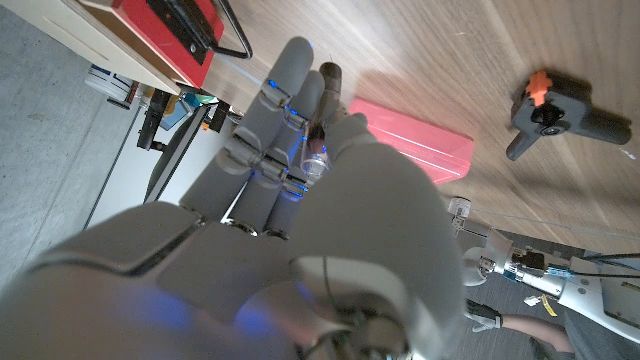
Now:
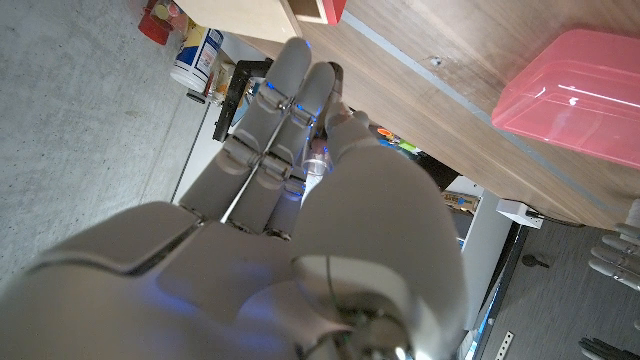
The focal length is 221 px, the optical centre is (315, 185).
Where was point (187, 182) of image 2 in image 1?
[113, 189]
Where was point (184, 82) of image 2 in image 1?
[101, 90]
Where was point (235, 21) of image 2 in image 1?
[127, 72]
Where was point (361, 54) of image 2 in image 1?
[254, 90]
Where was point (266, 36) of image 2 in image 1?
[154, 84]
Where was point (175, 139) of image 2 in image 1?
[96, 143]
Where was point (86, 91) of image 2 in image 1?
out of view
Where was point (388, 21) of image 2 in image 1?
[261, 73]
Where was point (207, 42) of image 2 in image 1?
hidden
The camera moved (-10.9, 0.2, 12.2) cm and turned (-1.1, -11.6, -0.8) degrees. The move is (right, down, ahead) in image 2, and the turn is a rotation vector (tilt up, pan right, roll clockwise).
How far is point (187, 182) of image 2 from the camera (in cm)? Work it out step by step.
Same point in image 1: (113, 189)
Lens distortion: small
Corrected for the turn = (113, 189) rotated by (1.1, 11.6, 0.8) degrees = (183, 182)
Disparity in x = 183 - 187 = -4 px, too small to triangulate
Estimated depth ≈ 207.3 cm
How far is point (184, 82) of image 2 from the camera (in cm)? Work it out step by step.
Same point in image 1: (101, 90)
Lens distortion: small, but non-square pixels can throw off triangulation
Estimated depth ≈ 75.8 cm
